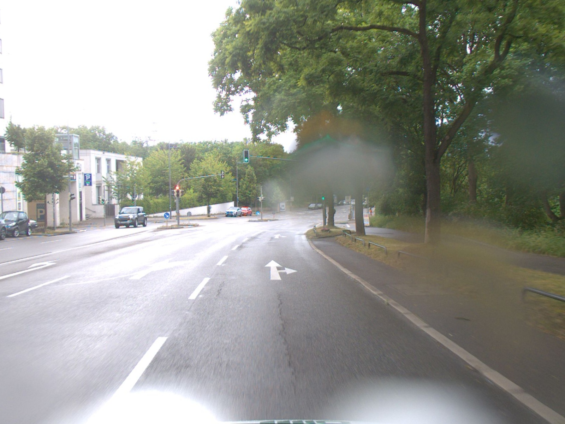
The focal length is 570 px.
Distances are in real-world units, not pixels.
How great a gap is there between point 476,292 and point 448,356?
4093mm

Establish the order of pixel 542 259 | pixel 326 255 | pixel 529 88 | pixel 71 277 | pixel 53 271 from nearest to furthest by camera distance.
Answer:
pixel 71 277, pixel 53 271, pixel 542 259, pixel 326 255, pixel 529 88

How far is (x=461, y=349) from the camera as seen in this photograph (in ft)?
20.8

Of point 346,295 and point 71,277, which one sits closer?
point 346,295

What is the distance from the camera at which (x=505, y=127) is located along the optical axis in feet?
81.8

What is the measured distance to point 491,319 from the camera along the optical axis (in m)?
7.90

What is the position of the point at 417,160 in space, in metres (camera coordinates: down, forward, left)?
(-2.91, 33.74, -7.96)

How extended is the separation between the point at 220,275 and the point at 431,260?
195 inches

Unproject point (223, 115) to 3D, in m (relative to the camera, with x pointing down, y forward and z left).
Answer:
(-4.64, 28.55, 2.97)

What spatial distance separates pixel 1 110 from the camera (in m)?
58.9

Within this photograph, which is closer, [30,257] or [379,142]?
[30,257]

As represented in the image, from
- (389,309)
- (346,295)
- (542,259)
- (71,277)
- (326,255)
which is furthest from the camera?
(326,255)

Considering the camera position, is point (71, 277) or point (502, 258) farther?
point (502, 258)

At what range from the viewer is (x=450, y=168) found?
41315 millimetres

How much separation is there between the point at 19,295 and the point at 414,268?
8836mm

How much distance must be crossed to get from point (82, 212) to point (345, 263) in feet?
193

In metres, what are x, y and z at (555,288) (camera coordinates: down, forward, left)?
(1.19, 9.35, -4.45)

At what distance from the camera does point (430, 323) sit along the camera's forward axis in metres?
7.84

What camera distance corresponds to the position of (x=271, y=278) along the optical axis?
44.1 feet

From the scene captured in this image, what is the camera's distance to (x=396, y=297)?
32.8 feet

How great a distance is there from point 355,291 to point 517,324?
3832mm

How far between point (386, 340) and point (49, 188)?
122 feet

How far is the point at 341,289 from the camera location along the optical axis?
11.4m
